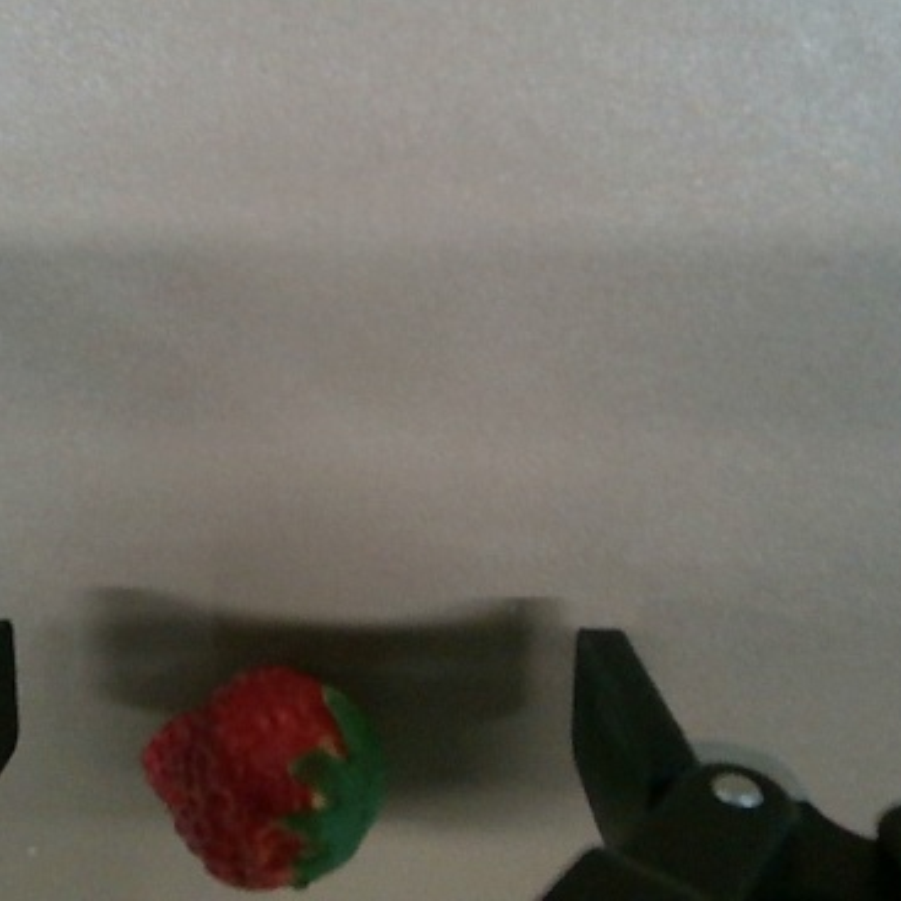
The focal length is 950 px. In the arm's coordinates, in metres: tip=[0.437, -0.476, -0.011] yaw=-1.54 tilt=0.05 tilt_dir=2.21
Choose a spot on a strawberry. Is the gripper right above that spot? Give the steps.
Strawberry: at (261, 774)
Where the gripper would land: (296, 682)
Error right in the picture ≈ -0.003 m
Error up in the picture ≈ -0.001 m
Picture right, in the arm's axes = (cos(yaw), sin(yaw)) = (cos(-1.54), sin(-1.54)) = (0.031, -1.000)
Picture up, in the arm's axes = (-sin(yaw), cos(yaw)) = (1.000, 0.031)
Move = error right × picture right + error up × picture up = -0.003 × (0.031, -1.000) + (-0.001) × (1.000, 0.031) = (-0.001, 0.003) m
Target = tip + move = (0.437, -0.476) + (-0.001, 0.003) = (0.436, -0.473) m
Length of the move = √((-0.001)² + 0.003²) = 0.003 m
Lined up (within 0.02 m)? 0.003 < 0.02, so yes
